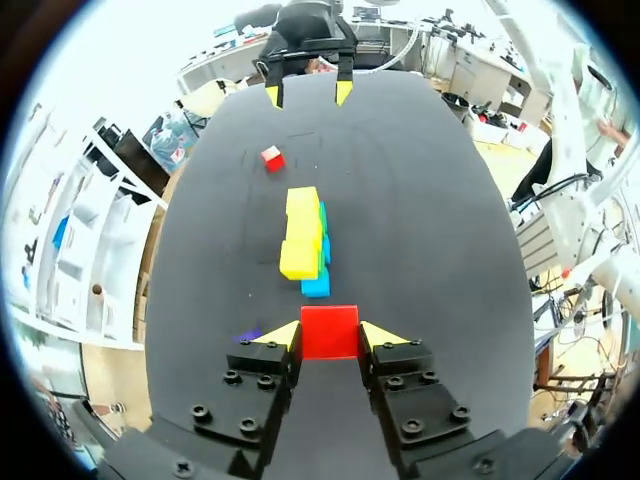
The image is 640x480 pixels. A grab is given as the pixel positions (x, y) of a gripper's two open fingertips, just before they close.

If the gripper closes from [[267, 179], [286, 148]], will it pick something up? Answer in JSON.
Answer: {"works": true}

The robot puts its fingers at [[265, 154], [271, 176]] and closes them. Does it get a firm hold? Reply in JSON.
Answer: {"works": true}

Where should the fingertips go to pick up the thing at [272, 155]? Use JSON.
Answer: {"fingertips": [[261, 169], [286, 155]]}

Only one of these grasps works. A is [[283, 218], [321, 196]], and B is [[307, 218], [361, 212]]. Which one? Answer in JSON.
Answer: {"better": "A", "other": "finger_hits_object"}

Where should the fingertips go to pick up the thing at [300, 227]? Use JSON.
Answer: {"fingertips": [[279, 237], [339, 236]]}

